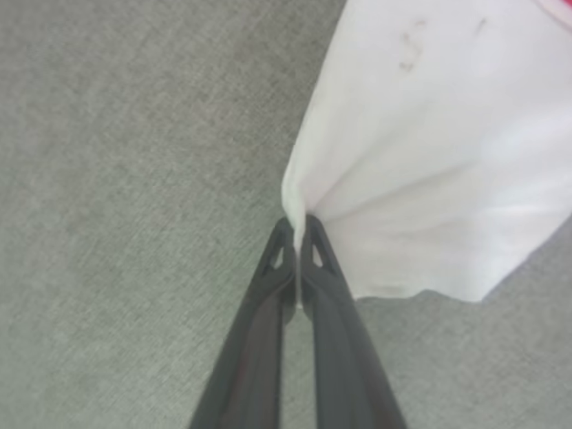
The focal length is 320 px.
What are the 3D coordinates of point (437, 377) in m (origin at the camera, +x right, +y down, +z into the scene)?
(0.061, 0.066, 0.123)

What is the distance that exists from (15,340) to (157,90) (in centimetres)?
13.3

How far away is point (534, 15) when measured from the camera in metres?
0.082

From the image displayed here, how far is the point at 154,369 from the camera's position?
14.0 centimetres

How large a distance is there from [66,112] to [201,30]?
59 mm

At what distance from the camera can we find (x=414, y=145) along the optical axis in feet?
0.315

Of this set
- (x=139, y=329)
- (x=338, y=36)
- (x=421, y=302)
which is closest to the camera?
(x=338, y=36)

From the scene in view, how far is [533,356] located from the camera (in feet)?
0.384

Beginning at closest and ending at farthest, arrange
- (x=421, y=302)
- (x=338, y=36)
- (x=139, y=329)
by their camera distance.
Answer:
(x=338, y=36) → (x=421, y=302) → (x=139, y=329)

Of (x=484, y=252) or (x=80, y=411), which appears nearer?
(x=484, y=252)

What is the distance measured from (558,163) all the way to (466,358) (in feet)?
0.264

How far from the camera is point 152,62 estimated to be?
0.108 m

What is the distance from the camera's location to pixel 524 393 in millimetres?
123

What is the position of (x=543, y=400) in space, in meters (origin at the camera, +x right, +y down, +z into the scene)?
(0.109, 0.080, 0.124)

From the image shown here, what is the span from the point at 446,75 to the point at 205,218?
0.094 meters

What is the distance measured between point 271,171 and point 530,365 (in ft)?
0.422

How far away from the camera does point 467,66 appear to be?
0.089 metres

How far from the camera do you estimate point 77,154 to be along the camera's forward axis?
0.400ft

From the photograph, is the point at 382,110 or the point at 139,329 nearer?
the point at 382,110

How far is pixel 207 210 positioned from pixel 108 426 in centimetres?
12.0

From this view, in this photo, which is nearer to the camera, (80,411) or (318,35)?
(318,35)

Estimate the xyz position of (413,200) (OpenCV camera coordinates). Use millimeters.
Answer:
(42, -5, 101)

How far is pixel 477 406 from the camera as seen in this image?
127 mm
